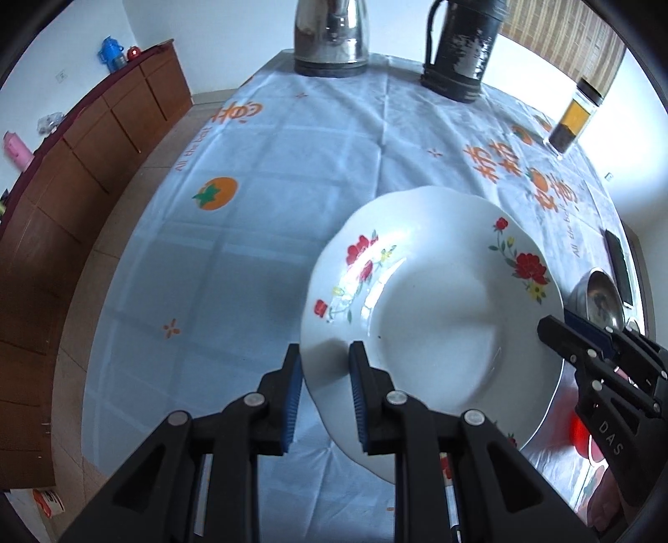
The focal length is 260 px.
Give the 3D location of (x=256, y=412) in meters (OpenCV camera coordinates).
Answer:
(-0.022, 0.039, 0.070)

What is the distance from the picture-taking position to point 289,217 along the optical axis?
0.849 feet

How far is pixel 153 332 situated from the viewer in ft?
0.704

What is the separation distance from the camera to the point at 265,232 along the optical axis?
0.829ft

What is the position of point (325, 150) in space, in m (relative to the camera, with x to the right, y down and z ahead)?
(-0.001, -0.174, 0.296)

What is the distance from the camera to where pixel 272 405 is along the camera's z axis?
0.075 m

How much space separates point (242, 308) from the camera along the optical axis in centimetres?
22.5

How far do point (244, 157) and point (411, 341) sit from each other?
11.75 inches

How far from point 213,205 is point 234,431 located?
26.9cm

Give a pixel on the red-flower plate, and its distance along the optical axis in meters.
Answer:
[434,318], 0.147 meters

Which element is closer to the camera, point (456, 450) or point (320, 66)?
point (456, 450)

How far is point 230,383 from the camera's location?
20.1 cm

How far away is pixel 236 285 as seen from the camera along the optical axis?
233 millimetres

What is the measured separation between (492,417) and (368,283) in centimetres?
11.8

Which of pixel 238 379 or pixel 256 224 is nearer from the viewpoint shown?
pixel 238 379

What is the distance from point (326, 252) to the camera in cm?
12.7

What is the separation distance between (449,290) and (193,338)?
22.0 cm
